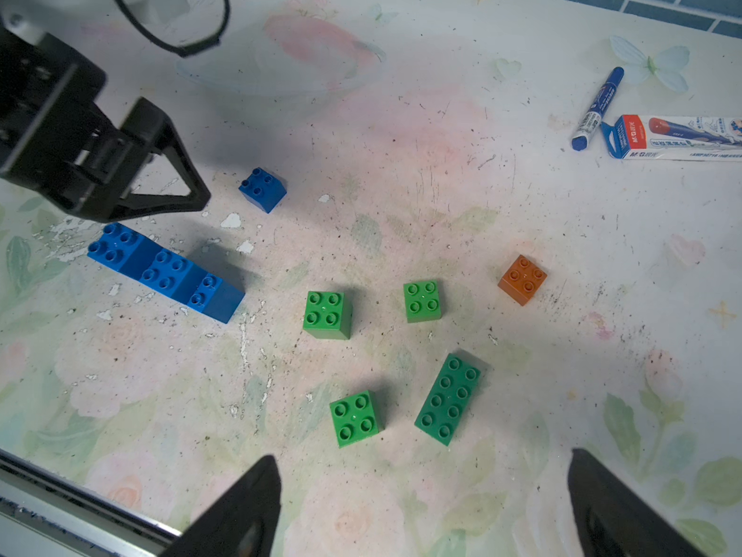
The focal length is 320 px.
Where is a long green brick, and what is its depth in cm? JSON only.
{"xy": [441, 412], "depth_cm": 26.2}
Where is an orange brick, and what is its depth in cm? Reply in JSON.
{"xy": [523, 278], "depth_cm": 29.8}
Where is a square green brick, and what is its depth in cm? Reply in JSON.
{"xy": [353, 413], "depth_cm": 24.6}
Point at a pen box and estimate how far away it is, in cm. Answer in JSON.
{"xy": [687, 138], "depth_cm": 35.6}
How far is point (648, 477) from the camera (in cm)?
26.4
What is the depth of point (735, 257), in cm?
32.7
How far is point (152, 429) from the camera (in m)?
0.277
